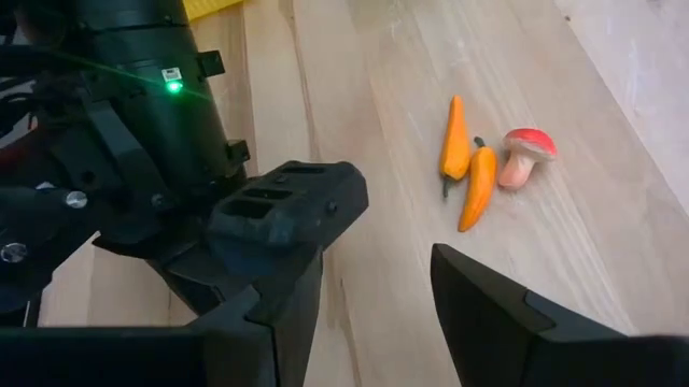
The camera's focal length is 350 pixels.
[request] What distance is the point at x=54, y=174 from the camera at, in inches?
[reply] About 4.5 in.
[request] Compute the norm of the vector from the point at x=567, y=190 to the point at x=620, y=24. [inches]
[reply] Estimated: 4.9 in.
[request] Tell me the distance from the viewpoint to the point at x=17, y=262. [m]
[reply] Roughly 0.103 m.
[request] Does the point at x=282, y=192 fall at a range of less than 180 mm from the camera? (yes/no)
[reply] yes
